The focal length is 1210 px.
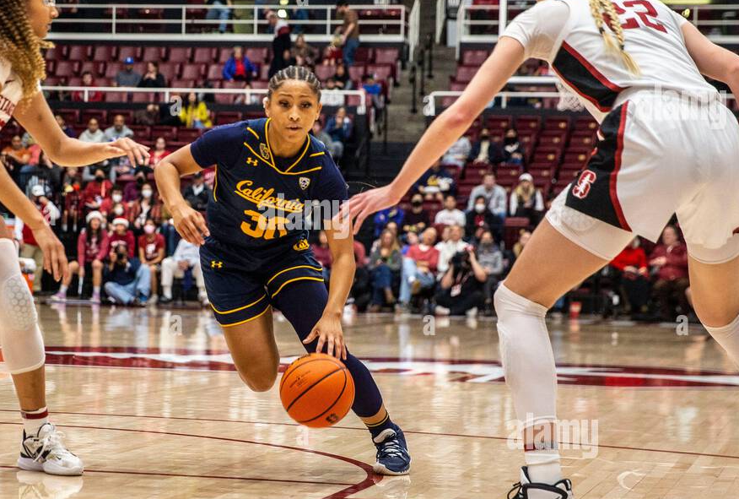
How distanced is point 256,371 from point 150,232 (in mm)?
11672

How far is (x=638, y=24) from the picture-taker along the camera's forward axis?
12.7ft

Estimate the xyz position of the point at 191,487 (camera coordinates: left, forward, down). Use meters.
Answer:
(0.63, 4.24, 0.84)

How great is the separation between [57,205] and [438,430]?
12.6 m

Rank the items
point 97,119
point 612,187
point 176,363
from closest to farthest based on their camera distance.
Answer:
1. point 612,187
2. point 176,363
3. point 97,119

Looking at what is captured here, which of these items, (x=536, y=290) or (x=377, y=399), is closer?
(x=536, y=290)

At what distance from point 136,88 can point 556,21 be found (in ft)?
56.7

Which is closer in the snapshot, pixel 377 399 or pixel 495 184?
pixel 377 399

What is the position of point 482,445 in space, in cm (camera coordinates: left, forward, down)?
(-50, 544, 88)

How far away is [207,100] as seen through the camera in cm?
2143

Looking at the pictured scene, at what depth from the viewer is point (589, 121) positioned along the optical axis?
1888 centimetres

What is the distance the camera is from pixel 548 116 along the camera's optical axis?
62.5 ft

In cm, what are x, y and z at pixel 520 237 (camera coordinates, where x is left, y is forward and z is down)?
(-194, 1561, -15)

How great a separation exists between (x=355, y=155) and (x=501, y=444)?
13.6 m

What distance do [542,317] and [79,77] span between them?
19513mm

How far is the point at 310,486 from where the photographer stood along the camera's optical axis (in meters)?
4.37

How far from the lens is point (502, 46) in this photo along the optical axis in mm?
3695

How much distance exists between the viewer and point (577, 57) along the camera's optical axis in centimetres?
377

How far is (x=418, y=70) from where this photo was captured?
22867 mm

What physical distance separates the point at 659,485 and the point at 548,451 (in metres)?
1.06

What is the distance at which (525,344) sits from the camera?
3722mm

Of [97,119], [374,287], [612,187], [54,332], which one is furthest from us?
[97,119]

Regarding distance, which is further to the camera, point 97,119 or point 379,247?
point 97,119
